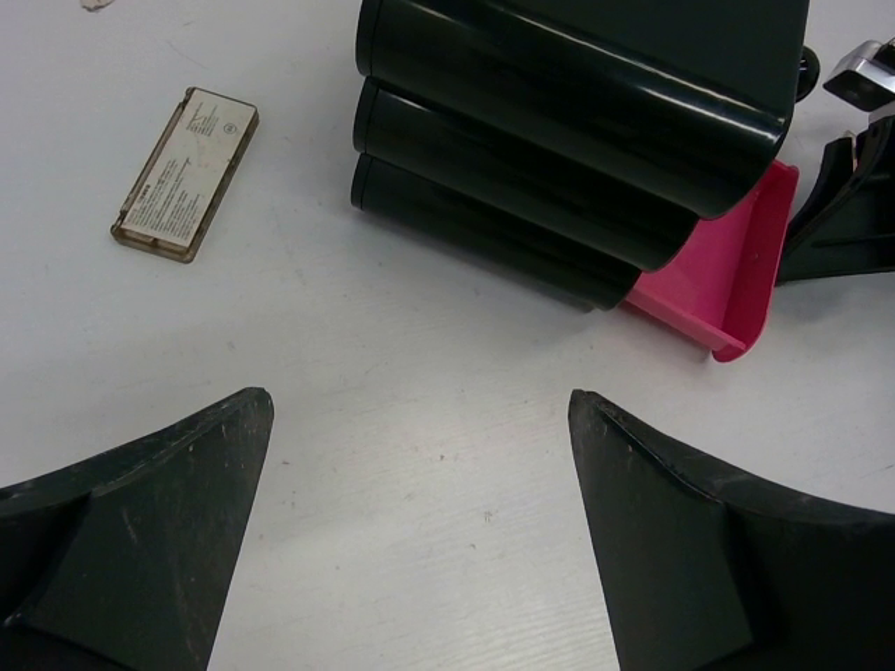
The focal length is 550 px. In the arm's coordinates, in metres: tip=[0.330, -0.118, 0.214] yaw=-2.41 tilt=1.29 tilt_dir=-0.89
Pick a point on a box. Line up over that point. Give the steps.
Box: pixel (588, 97)
Going straight down, the gripper lands at: (370, 496)
Gap right in the picture ≈ 0.075 m
Gap up in the picture ≈ 0.149 m
Picture right, in the arm's axes = (cos(yaw), sin(yaw)) = (cos(-2.41), sin(-2.41)) = (-0.744, -0.668)
Picture up, in the arm's axes = (-sin(yaw), cos(yaw)) = (0.668, -0.744)
Move = gap right × picture right + gap up × picture up = 0.075 × (-0.744, -0.668) + 0.149 × (0.668, -0.744) = (0.044, -0.161) m
Goal = tip + move = (0.330, -0.118) + (0.044, -0.161) = (0.374, -0.279) m
Distance to move = √(0.044² + (-0.161)²) = 0.167 m
Lined up before the move (within 0.02 m)? 0.167 ≥ 0.02, so no
